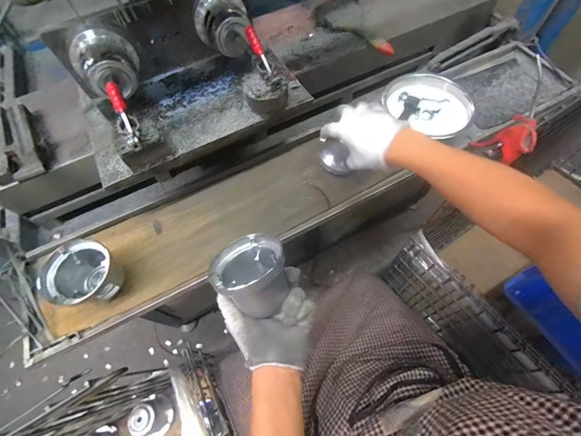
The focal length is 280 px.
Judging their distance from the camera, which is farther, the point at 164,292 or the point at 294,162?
the point at 294,162

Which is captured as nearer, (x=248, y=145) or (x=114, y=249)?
(x=114, y=249)

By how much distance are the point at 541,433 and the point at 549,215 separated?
0.692 feet

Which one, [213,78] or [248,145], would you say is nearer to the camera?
[213,78]

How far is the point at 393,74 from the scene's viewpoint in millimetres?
727

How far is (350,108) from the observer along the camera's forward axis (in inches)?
18.32

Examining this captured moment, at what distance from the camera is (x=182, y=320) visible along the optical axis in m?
1.072

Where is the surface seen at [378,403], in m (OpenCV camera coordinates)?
(0.117, 0.248, 0.383)

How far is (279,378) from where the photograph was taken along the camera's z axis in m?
0.329

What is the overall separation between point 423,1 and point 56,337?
1034 mm

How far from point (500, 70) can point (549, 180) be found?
2.931 feet

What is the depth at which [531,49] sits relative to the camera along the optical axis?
0.661 m

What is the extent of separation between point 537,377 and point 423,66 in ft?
2.566

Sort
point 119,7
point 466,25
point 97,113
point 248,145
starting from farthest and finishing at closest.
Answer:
point 466,25 → point 248,145 → point 97,113 → point 119,7

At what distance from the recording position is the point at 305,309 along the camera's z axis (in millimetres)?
363

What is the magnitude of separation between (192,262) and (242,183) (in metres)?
0.170

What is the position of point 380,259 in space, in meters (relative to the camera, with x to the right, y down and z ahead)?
(0.390, 0.181, 1.233)

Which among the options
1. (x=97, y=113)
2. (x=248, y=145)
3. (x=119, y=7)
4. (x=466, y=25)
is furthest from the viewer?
(x=466, y=25)

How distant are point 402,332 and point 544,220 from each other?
34.6cm

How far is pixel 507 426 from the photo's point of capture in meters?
0.212

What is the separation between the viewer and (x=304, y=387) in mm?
524

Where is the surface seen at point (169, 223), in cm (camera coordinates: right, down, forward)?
(-22.0, 1.0, 51.8)

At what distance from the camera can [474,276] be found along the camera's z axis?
40.24 inches
